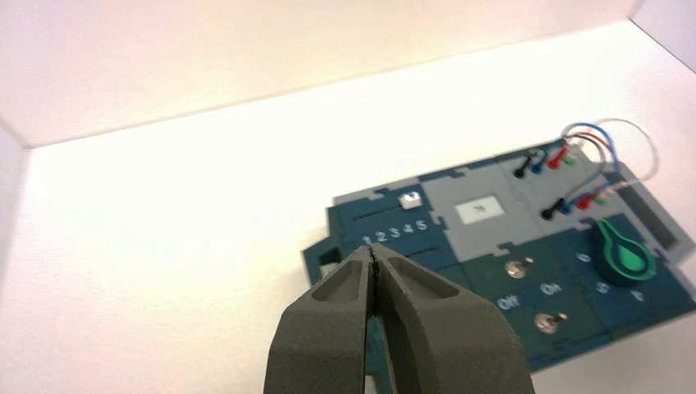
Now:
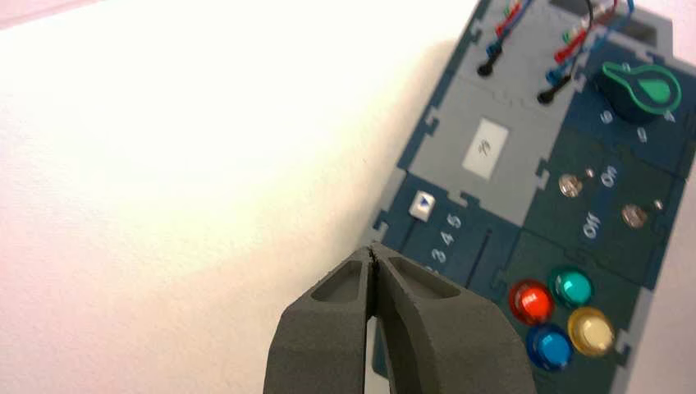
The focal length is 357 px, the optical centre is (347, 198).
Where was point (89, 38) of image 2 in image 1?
[142, 146]
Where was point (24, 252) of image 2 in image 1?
[50, 314]
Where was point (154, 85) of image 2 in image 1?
[186, 183]
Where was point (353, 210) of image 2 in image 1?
hidden
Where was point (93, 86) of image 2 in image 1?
[137, 181]
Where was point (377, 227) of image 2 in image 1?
hidden
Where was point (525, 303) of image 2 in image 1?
hidden
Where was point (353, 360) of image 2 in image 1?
on the gripper
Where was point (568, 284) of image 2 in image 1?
hidden
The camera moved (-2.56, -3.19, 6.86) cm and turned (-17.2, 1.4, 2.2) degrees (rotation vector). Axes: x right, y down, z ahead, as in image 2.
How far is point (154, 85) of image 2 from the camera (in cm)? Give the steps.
In image 1: (186, 183)
Lens distortion: small
With the camera's turn undone = (186, 183) rotated by (17.2, -1.4, -2.2) degrees = (163, 77)
Shift in x = 163 - 154 = 9 px, too small to triangulate
Estimated depth ~ 40.6 cm
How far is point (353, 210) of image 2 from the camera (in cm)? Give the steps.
In image 1: hidden, so can't triangulate
Estimated depth ~ 37.1 cm
